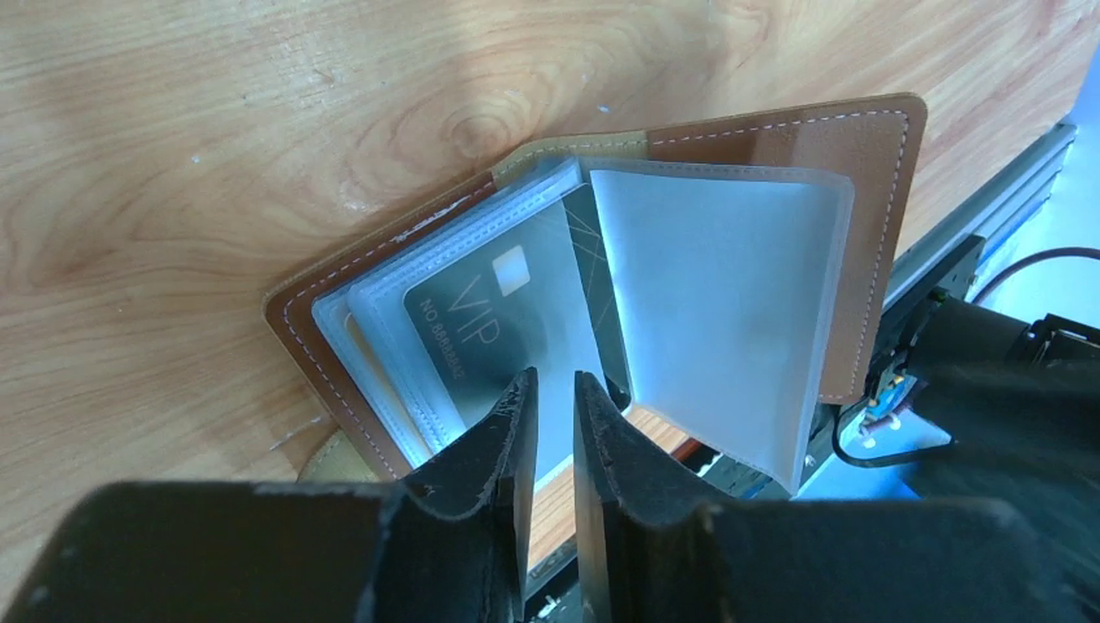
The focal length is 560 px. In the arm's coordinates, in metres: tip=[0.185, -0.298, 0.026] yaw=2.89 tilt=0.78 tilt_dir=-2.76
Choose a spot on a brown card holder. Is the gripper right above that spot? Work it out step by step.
Brown card holder: at (854, 136)
Going straight down, the gripper lands at: (512, 352)
Gap right in the image ~ 0.041 m
Gap up in the image ~ 0.065 m
Image right, in the arm's axes = (cos(yaw), sin(yaw)) = (cos(2.89), sin(2.89)) = (-0.969, 0.249)
Image up, in the arm's axes = (-sin(yaw), cos(yaw)) = (-0.249, -0.969)
Move = gap right * image right + gap up * image up = 0.041 * (-0.969, 0.249) + 0.065 * (-0.249, -0.969) = (-0.056, -0.053) m
New position = tip + move = (0.185, -0.298) + (-0.056, -0.053) = (0.129, -0.351) m
Length of the move = sqrt((-0.056)**2 + (-0.053)**2) = 0.077 m
Lined up (within 0.02 m)? 0.077 >= 0.02, so no
